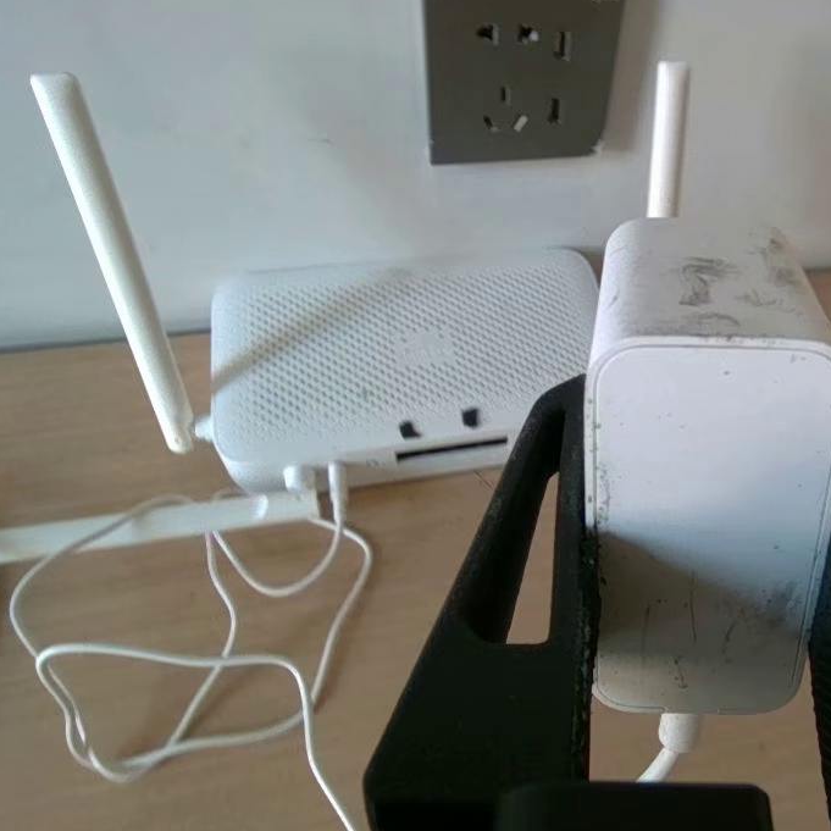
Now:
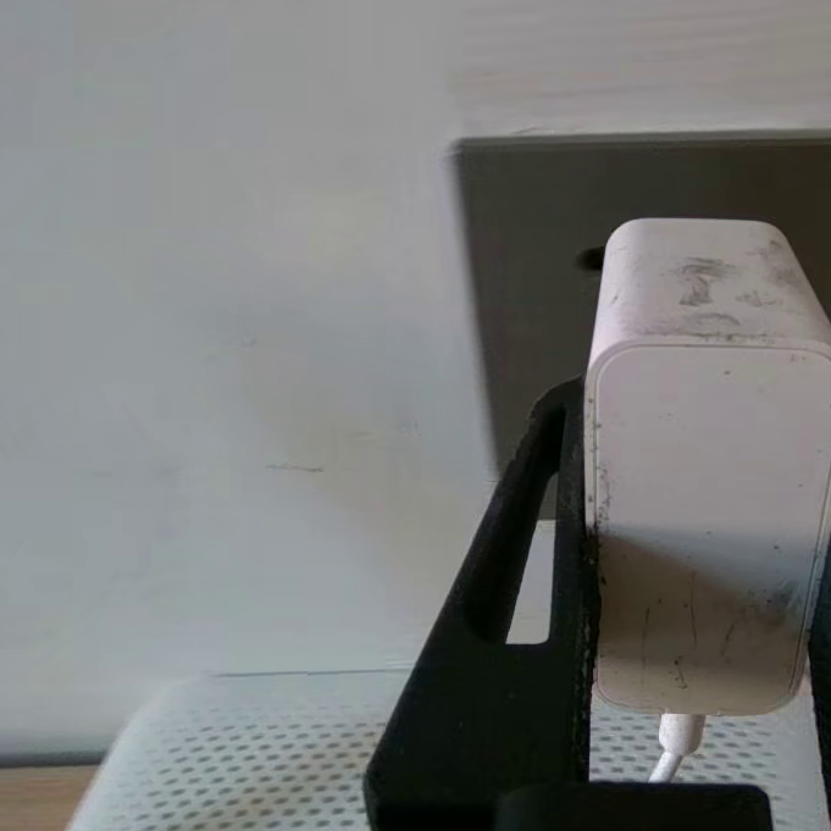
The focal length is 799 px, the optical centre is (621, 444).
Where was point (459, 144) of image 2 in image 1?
out of view
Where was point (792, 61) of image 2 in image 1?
out of view
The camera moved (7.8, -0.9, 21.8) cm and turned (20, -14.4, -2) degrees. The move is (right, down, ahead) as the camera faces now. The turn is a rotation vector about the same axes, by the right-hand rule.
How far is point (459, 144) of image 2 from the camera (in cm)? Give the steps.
Match in image 1: out of view, so can't triangulate
Estimated depth ≈ 15.5 cm
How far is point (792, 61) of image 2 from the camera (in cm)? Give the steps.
Match in image 1: out of view, so can't triangulate
Estimated depth ≈ 15.6 cm
